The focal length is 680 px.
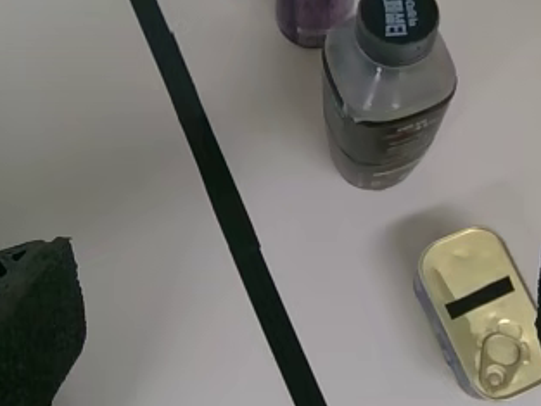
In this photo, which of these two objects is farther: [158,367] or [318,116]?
[318,116]

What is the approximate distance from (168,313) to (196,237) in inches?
2.08

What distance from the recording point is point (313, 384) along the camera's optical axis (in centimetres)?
42.4

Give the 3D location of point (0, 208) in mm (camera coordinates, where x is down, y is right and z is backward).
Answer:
(4, -178, -479)

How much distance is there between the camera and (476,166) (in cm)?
46.2

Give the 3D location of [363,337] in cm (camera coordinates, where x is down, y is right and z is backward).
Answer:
(8.6, 6.0, -43.1)

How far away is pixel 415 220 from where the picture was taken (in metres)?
0.45

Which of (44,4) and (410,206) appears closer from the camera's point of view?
(410,206)

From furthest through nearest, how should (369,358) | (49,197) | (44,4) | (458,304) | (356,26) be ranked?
(44,4), (49,197), (369,358), (458,304), (356,26)

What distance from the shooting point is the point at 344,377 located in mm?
424

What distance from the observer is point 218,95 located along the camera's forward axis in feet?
1.62

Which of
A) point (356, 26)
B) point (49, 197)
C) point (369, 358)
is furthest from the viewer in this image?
point (49, 197)

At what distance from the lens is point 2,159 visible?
490 mm

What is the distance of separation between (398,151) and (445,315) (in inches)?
3.94

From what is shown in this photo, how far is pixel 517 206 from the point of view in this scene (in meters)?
0.45

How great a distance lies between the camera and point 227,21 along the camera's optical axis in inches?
20.21

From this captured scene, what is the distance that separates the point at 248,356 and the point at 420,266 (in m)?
0.12

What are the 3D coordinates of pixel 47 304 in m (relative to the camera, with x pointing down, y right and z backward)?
(0.015, -0.033, -0.106)

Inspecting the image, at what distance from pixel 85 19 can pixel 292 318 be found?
27.1 centimetres

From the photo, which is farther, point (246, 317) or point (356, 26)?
point (246, 317)

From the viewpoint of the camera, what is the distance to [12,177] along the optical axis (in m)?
0.49

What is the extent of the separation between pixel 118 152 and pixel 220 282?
0.386ft

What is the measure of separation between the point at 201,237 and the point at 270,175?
0.06 m
